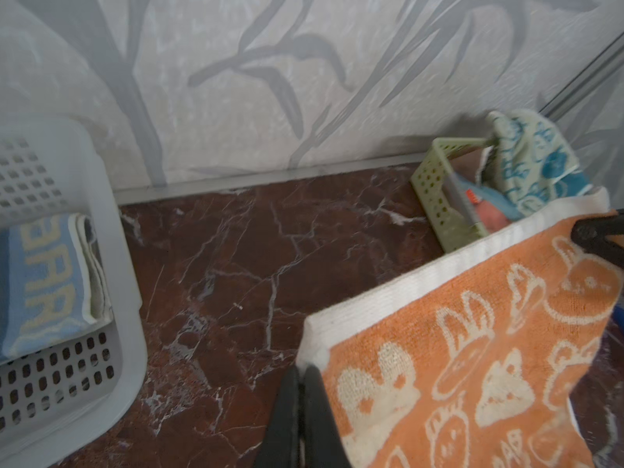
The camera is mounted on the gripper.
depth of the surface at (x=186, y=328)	11 in.
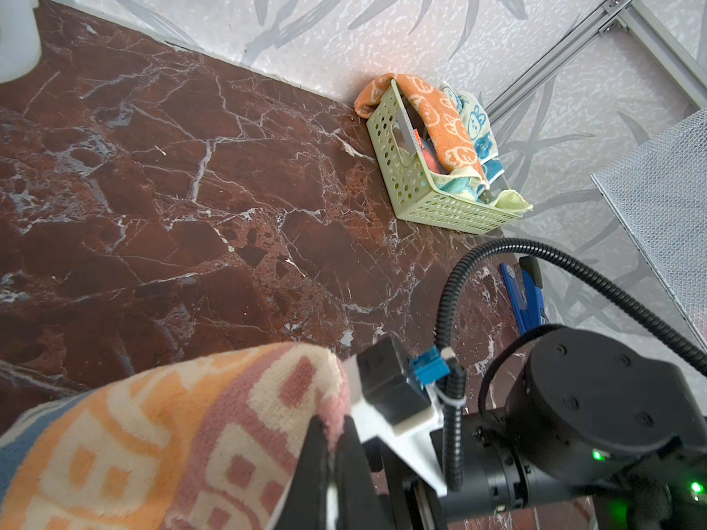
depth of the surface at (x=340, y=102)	21 in.
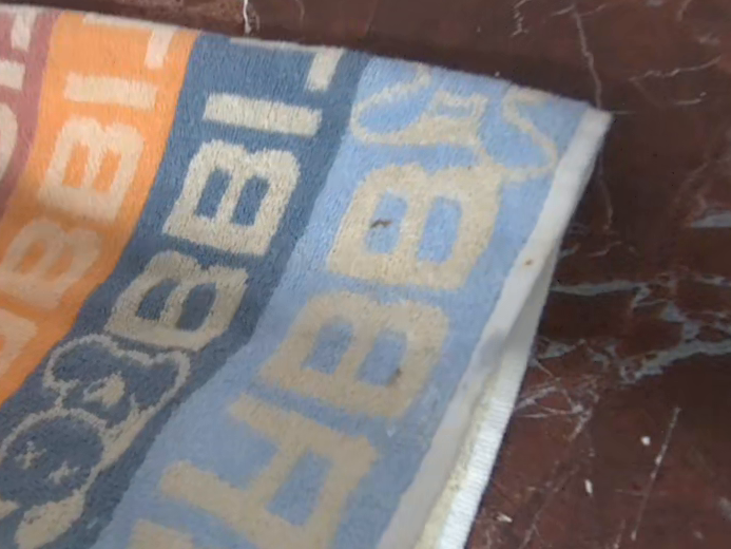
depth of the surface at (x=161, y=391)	8 in.
